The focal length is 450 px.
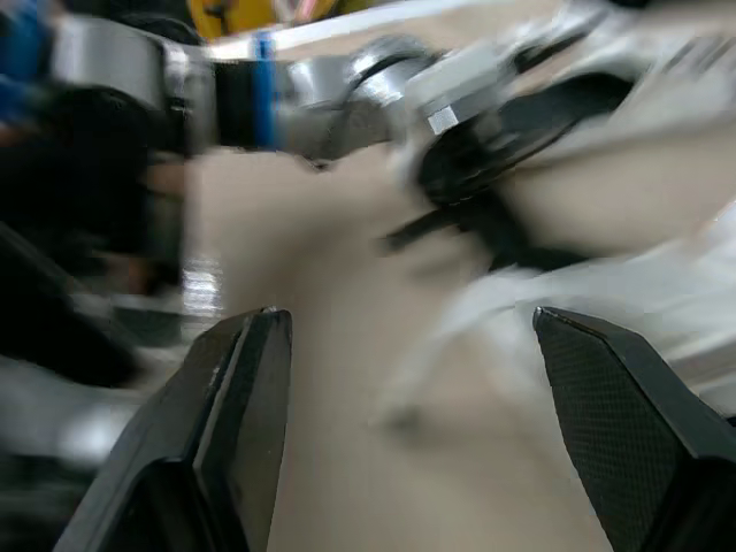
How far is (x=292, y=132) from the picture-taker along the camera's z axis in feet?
0.986

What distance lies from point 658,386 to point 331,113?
10.44 inches

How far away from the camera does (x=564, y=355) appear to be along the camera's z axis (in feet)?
0.298

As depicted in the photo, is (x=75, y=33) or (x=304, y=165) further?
(x=304, y=165)

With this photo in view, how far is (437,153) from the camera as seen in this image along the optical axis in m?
0.264

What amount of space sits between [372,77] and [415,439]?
0.690ft

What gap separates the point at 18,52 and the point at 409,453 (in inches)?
11.42

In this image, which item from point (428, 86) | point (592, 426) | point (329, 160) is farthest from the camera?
point (329, 160)

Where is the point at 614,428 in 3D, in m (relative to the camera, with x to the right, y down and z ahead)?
(0.039, 0.024, 0.072)

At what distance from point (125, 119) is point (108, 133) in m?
0.014

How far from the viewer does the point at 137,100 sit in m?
0.252

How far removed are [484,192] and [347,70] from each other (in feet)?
0.382

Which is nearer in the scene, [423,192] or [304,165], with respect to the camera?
[423,192]

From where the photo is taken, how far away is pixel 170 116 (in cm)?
28.1

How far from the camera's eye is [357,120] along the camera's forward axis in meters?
0.293

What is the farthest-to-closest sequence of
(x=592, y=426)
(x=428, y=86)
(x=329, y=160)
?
(x=329, y=160) → (x=428, y=86) → (x=592, y=426)

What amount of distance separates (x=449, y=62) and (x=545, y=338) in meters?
0.185

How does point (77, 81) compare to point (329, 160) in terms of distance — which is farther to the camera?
point (329, 160)

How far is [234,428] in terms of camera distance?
0.061 meters

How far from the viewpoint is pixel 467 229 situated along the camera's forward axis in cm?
29.2

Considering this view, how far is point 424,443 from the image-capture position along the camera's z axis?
0.645 feet

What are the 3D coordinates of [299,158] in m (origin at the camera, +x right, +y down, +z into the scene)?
(-0.051, -0.086, 0.321)

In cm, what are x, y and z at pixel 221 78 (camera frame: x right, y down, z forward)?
(-9.7, -13.0, 28.9)
